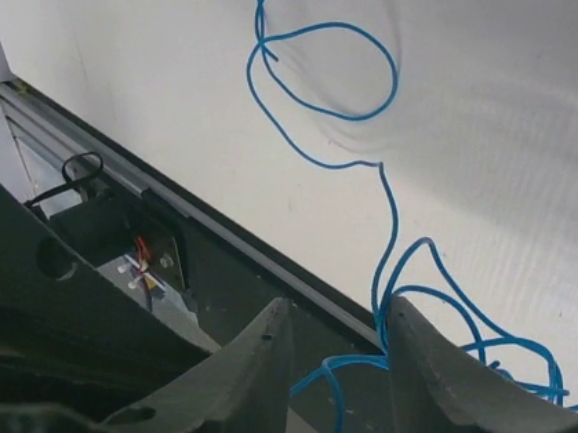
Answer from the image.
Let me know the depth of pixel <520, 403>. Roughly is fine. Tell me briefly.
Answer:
The depth is 3 inches.
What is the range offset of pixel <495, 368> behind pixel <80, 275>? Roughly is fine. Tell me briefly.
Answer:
6 inches more distance.
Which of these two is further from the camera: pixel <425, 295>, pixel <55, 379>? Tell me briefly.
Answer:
The farther one is pixel <425, 295>.
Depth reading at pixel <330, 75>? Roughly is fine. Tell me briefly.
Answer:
It's 10 inches away.
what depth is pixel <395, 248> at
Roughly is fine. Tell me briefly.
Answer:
The depth is 11 inches.
